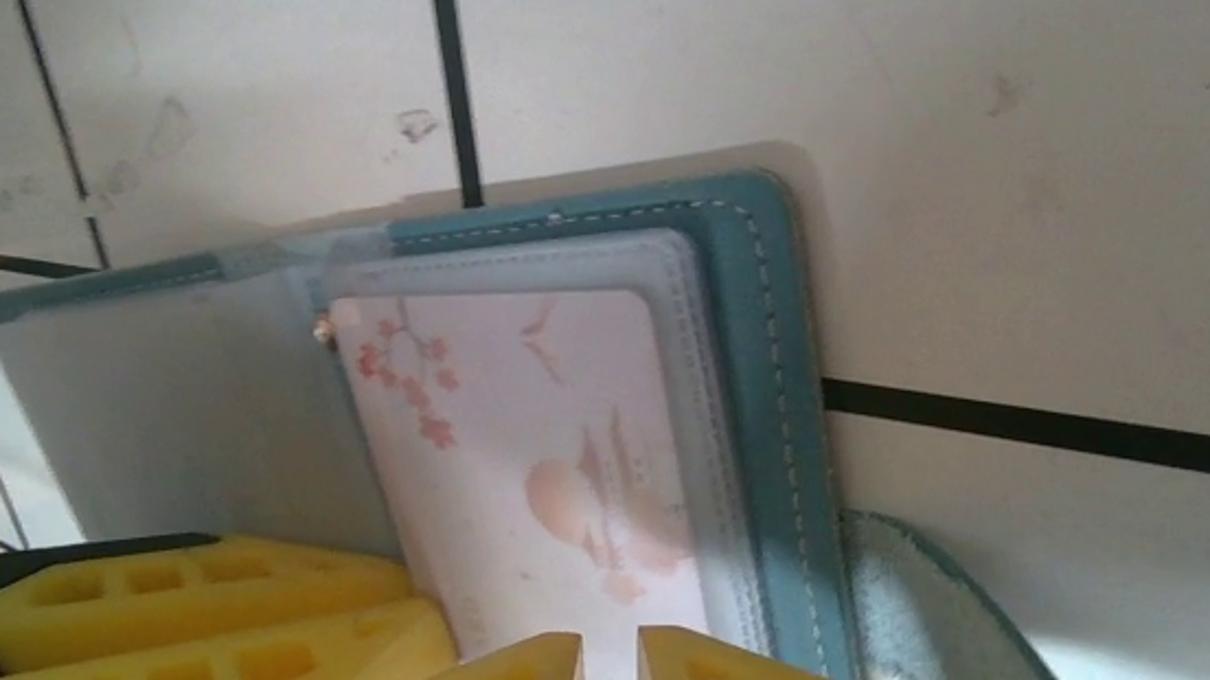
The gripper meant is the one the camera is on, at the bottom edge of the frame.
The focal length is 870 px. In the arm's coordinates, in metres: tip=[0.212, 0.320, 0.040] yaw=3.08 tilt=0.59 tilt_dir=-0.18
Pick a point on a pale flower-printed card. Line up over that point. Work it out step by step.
Pale flower-printed card: at (511, 411)
Where the gripper would land: (695, 579)
Offset right in the image ≈ -0.027 m
Offset up in the image ≈ 0.017 m
Image right, in the arm's axes = (cos(yaw), sin(yaw)) = (cos(3.08), sin(3.08)) = (-0.998, 0.062)
Image up, in the arm's axes = (-sin(yaw), cos(yaw)) = (-0.062, -0.998)
Move = offset right × image right + offset up × image up = -0.027 × (-0.998, 0.062) + 0.017 × (-0.062, -0.998) = (0.026, -0.019) m
Target = tip + move = (0.212, 0.320) + (0.026, -0.019) = (0.238, 0.301) m
Length of the move = √(0.026² + (-0.019)²) = 0.032 m
Already lined up (within 0.02 m)? 0.032 ≥ 0.02, so no
